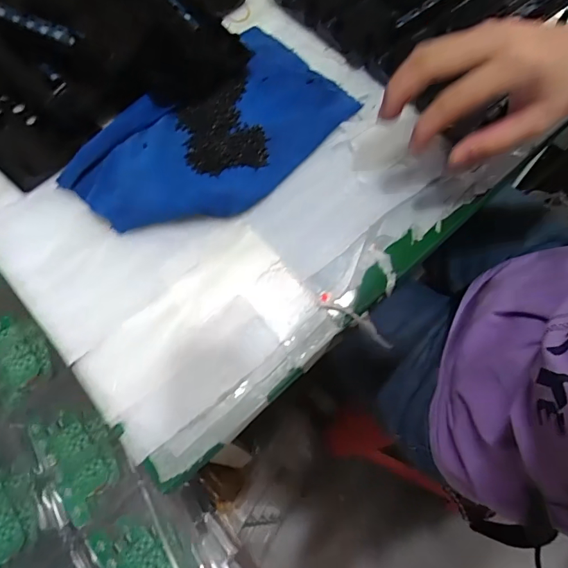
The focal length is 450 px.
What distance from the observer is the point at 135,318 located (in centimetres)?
33.8

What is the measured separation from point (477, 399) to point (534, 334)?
0.08 metres

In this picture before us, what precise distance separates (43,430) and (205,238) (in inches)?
13.17

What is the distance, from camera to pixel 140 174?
0.38 metres

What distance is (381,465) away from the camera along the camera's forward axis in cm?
99.9

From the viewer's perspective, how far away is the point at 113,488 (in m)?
0.48

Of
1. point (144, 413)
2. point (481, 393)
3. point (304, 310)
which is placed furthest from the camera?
point (481, 393)

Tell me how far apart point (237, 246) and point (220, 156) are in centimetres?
8.5

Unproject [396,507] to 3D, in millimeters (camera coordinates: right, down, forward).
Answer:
(242, 483, 975)

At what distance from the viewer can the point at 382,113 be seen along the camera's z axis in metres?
0.33

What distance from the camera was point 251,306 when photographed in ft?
1.14

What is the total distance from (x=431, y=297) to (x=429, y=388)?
0.454ft

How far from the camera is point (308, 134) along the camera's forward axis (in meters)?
0.40

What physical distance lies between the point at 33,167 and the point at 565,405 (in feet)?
1.44

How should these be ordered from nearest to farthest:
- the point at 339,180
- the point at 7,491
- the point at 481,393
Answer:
the point at 339,180 → the point at 481,393 → the point at 7,491

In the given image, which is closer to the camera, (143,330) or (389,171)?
(143,330)

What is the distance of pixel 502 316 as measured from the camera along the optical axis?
1.427 feet

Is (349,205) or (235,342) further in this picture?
(349,205)

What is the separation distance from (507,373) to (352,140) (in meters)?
0.26

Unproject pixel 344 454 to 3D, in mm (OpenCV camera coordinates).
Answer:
(133, 379, 1002)

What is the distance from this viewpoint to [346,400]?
3.338ft

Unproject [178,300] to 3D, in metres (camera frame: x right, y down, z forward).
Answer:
(-0.082, 0.012, 0.346)

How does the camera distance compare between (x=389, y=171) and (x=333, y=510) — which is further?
(x=333, y=510)
